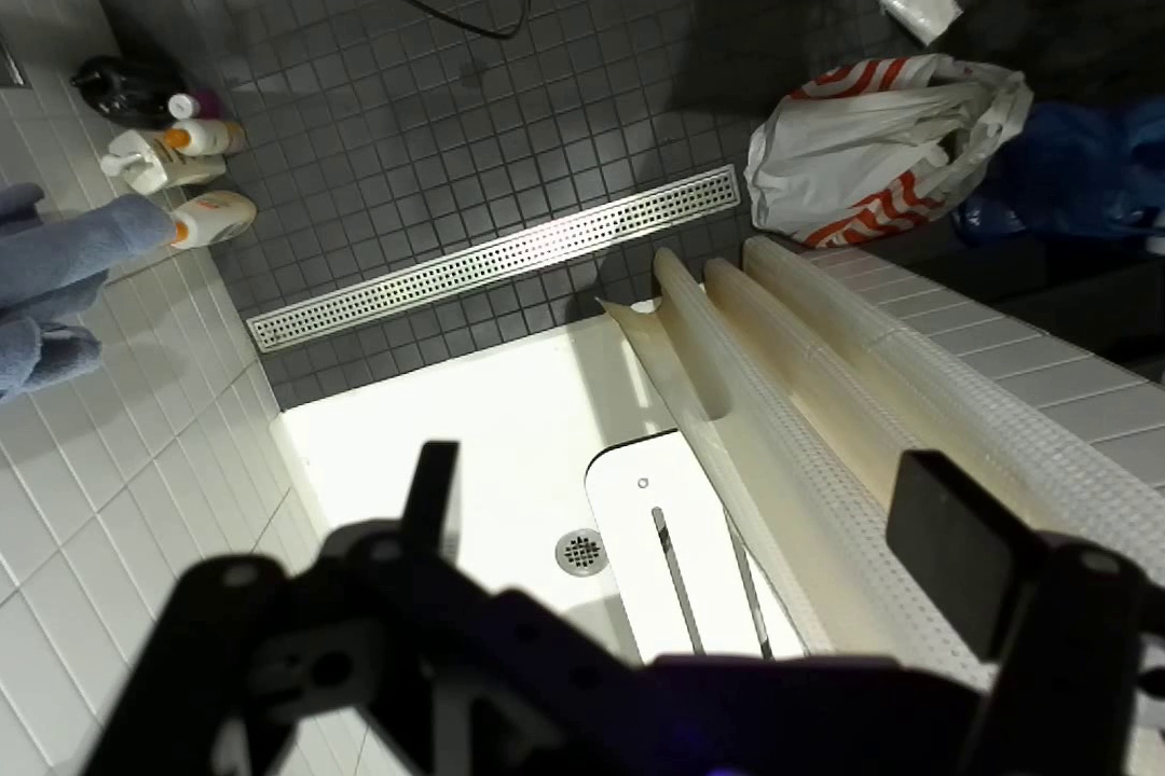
the white bag near x=876, y=143, width
I need it in feet. No need to be exact. Digits only.
Answer:
1
Give me the range from the camera to the white bag near x=876, y=143. I need it in feet. No need to be exact. Digits only.
Answer:
4
